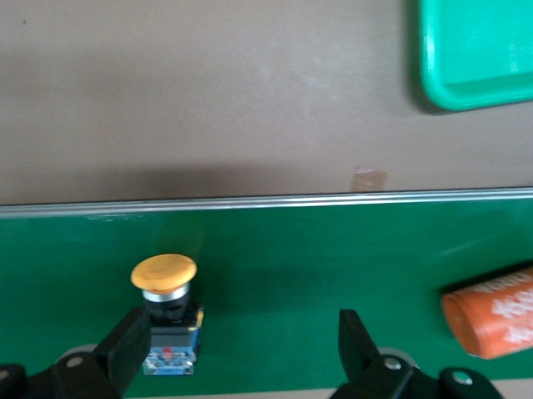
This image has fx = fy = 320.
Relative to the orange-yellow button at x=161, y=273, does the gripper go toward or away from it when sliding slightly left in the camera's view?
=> toward
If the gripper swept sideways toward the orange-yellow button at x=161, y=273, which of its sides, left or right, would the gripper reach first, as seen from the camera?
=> right
